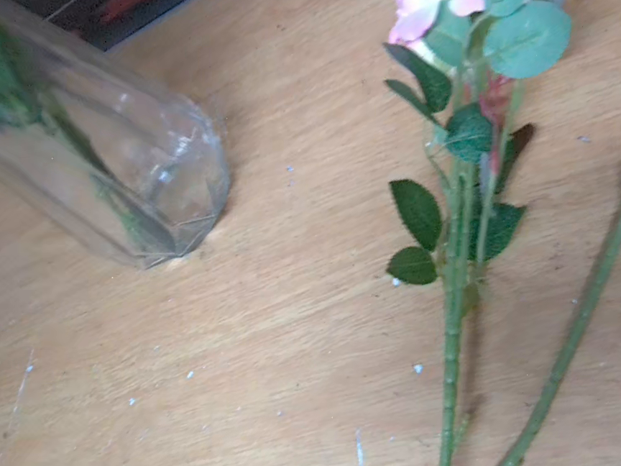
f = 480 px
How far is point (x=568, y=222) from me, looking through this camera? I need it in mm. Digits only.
215
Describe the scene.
A clear, faceted glass vase with greenery inside lies on its side on a light wooden surface. To the right is a stem with green leaves and a partly visible pink flower at the top, with another green stem near the right edge. Small pale specks are scattered over the wood.
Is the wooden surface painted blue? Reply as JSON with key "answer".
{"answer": "no"}
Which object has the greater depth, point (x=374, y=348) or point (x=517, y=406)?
point (x=374, y=348)
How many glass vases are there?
There is one glass vase.
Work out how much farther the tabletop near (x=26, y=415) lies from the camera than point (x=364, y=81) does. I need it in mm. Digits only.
48
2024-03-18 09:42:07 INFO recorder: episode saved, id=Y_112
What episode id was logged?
Y_112
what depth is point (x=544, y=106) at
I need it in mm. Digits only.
243
